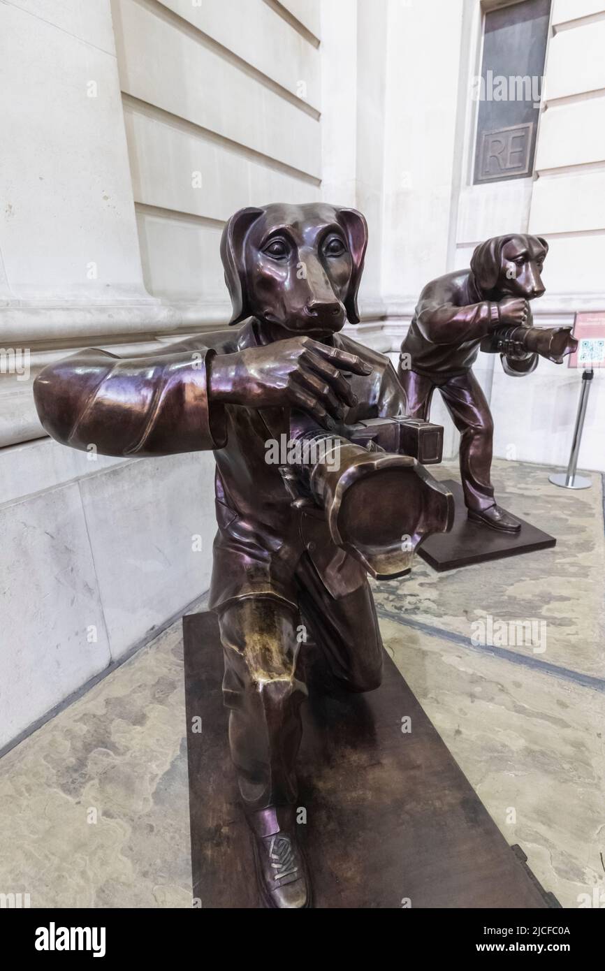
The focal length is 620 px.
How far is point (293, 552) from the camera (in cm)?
133.7
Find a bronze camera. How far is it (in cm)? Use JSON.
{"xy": [372, 487], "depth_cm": 81.1}
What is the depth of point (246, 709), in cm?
112.3
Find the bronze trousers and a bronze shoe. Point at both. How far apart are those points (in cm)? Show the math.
Bronze trousers: pixel (283, 676), depth ≈ 111.2 cm
Bronze shoe: pixel (280, 859), depth ≈ 112.5 cm
Difference in the image plane ≈ 33.7 cm
Depth difference = 112.5 - 111.2 = 1.3 cm
Total distance = sqrt(difference in the image plane^2 + depth difference^2) = sqrt(33.7^2 + 1.3^2) = 33.7 cm
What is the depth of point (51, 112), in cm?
155.2
